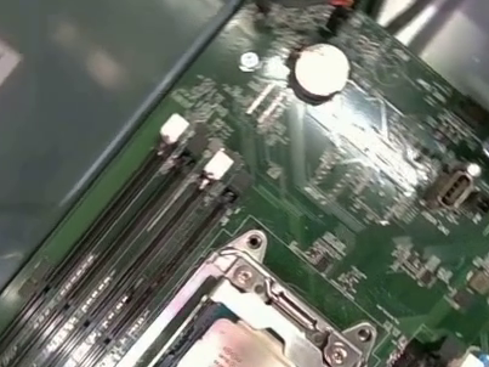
### What gripper opening do I need for the round silver coin battery? Use cm.
2.1

